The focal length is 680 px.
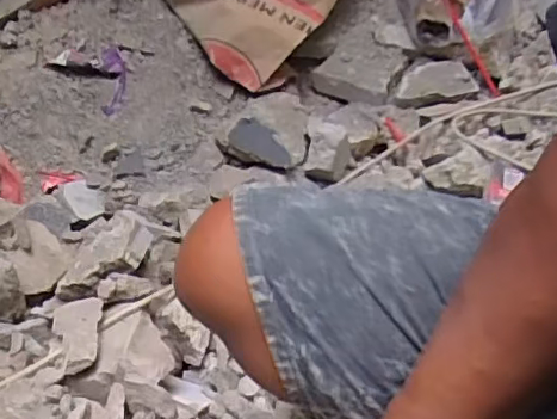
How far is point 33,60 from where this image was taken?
3.982ft

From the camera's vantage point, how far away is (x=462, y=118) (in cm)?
110.8

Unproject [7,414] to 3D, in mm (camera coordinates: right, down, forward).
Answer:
(-277, 209, 693)

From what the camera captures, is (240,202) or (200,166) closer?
(240,202)

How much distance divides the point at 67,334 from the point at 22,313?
129 mm

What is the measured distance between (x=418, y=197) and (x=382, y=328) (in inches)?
4.20

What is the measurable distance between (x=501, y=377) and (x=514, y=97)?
82.2 cm

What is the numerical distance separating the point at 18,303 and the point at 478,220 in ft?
1.981

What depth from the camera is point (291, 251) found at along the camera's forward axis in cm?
47.3

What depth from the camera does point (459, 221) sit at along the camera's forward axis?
489 millimetres

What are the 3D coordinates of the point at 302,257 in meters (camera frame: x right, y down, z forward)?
(0.016, 0.032, 0.470)

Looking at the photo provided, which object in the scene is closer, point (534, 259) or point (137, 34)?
point (534, 259)

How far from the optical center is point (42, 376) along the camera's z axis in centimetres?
72.2

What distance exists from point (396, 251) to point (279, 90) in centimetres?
72.6

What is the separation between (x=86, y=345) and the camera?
73.3 cm

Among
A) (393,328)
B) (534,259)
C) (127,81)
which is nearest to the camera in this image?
(534,259)

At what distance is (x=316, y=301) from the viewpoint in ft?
1.521

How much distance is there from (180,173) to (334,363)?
2.015 ft

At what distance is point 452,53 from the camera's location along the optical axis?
48.27 inches

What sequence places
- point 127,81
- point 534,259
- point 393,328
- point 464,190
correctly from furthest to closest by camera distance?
point 127,81 > point 464,190 > point 393,328 > point 534,259

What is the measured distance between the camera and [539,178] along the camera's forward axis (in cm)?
38.9

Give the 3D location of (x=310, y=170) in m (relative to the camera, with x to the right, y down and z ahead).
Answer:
(0.048, -0.060, 1.022)
